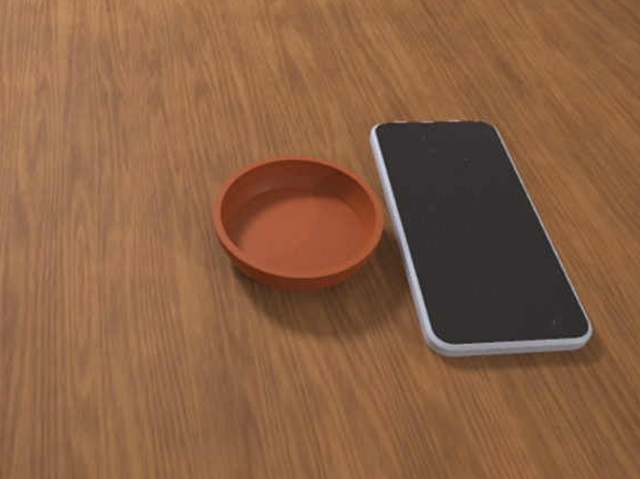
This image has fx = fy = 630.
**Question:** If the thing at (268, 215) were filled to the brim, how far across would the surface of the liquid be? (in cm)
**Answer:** 7.5

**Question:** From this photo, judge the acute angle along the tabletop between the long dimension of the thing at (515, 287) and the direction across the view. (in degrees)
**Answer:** 83

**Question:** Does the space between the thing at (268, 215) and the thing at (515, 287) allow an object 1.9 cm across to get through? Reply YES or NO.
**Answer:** NO

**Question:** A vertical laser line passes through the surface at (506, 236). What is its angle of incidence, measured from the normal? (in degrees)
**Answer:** 0

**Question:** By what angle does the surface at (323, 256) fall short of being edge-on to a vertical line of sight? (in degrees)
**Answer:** 90

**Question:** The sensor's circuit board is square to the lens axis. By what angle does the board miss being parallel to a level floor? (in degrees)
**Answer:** 42

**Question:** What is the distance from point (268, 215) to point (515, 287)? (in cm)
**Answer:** 12.5

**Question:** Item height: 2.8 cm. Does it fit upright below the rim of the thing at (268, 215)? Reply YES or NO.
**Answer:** NO

